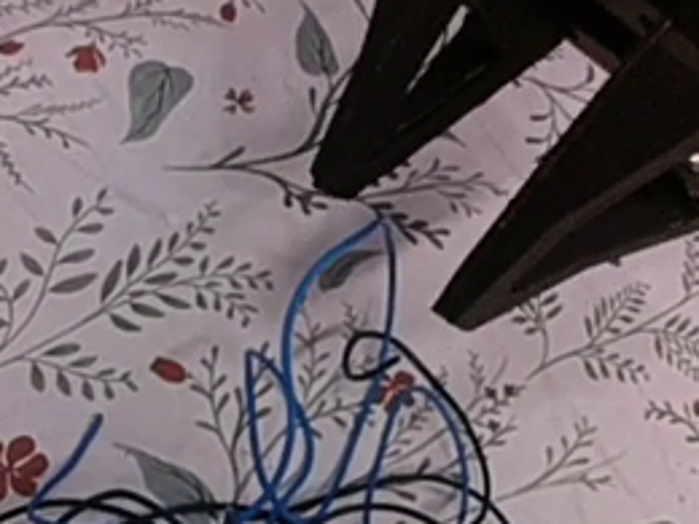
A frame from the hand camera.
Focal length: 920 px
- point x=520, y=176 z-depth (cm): 31
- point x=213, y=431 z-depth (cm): 23
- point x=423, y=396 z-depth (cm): 26
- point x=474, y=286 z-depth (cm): 20
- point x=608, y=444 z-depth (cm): 27
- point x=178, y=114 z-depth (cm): 27
